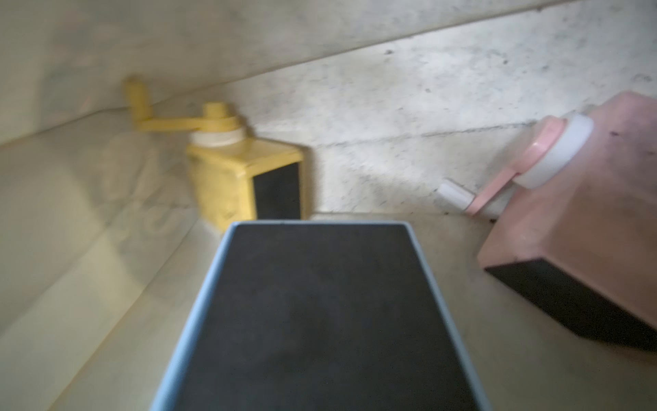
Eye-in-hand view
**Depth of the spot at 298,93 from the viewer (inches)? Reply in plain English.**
From where the picture was taken, the spot at 298,93 is about 6.0 in away.

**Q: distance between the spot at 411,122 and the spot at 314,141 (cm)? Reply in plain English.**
The Euclidean distance from the spot at 411,122 to the spot at 314,141 measures 6.4 cm.

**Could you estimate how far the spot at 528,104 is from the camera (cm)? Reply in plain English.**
Measured from the camera, the spot at 528,104 is 11.5 cm away.

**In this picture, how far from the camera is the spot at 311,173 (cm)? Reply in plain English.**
In camera coordinates, the spot at 311,173 has a depth of 17.3 cm.

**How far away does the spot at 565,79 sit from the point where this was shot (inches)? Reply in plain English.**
In camera coordinates, the spot at 565,79 has a depth of 4.2 in.

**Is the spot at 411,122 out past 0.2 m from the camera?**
No

